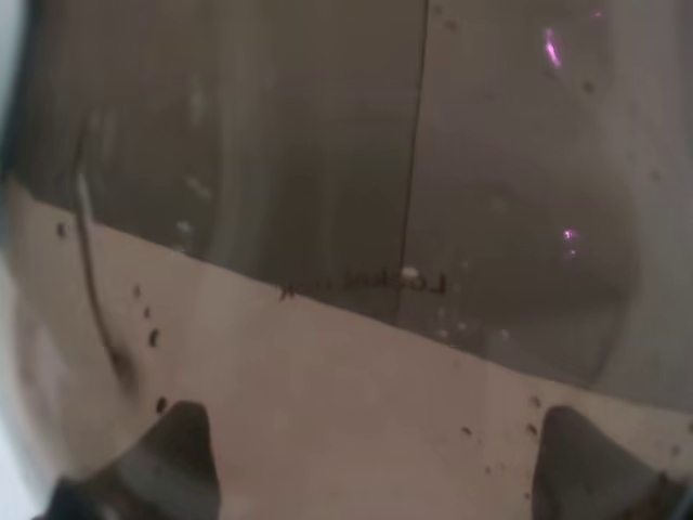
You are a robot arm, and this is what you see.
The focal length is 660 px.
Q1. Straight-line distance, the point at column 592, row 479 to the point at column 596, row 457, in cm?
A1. Around 0.5 centimeters.

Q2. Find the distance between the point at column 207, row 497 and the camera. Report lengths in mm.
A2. Around 119 millimeters.

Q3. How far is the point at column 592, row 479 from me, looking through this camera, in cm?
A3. The point at column 592, row 479 sits about 9.2 centimeters away.

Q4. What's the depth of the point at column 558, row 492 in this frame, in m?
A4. 0.104 meters from the camera.

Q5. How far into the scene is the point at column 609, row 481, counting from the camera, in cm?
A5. Somewhere near 9.0 centimeters.

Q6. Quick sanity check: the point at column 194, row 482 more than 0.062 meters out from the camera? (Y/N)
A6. Y

